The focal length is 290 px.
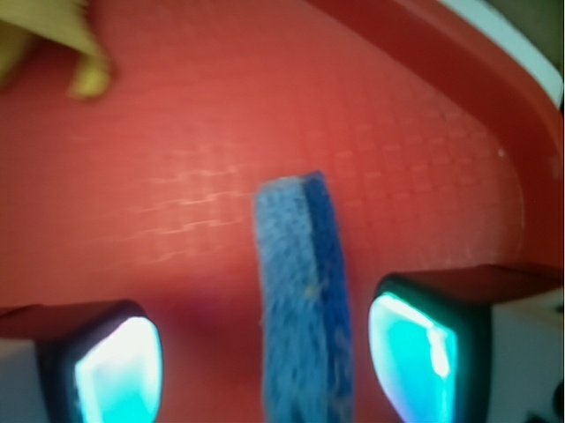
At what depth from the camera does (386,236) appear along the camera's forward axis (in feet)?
0.320

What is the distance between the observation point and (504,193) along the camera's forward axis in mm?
97

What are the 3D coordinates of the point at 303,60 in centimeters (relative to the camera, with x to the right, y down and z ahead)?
(1.2, -5.6, 10.2)

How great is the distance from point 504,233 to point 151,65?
13.9 cm

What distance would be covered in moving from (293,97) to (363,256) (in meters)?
0.060

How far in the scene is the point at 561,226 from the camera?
83mm

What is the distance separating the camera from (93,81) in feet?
0.325

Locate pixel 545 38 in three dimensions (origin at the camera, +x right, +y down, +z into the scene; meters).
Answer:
(0.118, -0.076, 0.105)

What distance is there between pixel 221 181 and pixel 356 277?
55 millimetres

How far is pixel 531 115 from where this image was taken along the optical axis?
85mm

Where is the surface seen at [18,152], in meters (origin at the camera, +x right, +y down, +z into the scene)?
(-0.090, -0.023, 0.098)

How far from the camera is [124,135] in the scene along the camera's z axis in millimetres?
99

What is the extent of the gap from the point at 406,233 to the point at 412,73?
2.29 inches

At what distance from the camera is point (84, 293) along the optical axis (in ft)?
0.310

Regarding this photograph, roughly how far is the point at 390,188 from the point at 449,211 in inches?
0.88

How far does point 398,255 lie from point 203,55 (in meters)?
0.098

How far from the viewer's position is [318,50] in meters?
0.103

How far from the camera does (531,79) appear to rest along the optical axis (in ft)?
0.272

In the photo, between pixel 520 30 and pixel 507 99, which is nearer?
pixel 507 99
